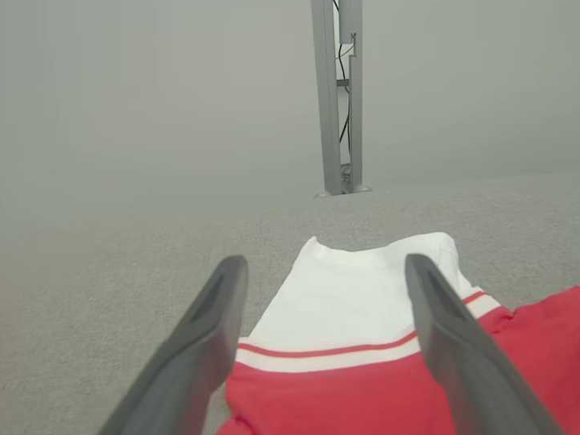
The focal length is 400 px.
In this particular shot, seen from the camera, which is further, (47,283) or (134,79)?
(134,79)

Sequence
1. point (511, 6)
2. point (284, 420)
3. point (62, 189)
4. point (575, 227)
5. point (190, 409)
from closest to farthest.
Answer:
point (190, 409) → point (284, 420) → point (575, 227) → point (511, 6) → point (62, 189)

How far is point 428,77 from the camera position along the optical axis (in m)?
0.632

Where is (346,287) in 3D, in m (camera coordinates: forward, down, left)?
(0.275, 0.049, -0.039)

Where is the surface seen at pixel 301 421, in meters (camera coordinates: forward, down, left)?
(0.193, 0.098, -0.005)

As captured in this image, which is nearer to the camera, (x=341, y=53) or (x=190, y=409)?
(x=190, y=409)

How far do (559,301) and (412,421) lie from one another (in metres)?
0.116

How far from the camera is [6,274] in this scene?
0.373 metres

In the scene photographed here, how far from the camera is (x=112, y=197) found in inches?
28.23

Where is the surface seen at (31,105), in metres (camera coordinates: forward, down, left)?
(0.635, -0.171, 0.392)

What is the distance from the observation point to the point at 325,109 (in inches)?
25.45

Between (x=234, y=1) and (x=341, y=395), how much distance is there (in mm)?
550

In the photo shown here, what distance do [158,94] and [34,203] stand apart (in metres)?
0.300

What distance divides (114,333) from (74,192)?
51.4 cm

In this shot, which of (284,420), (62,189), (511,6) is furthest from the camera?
(62,189)

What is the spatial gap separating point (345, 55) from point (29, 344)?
1.793 ft

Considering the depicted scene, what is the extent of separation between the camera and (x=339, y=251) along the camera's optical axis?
1.038 ft

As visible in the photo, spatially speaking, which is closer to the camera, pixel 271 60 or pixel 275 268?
pixel 275 268

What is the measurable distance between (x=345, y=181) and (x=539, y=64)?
379 mm

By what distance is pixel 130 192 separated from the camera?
0.714m

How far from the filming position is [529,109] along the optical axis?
65.3cm

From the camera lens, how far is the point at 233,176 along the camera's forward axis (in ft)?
2.294

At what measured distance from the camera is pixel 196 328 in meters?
0.080
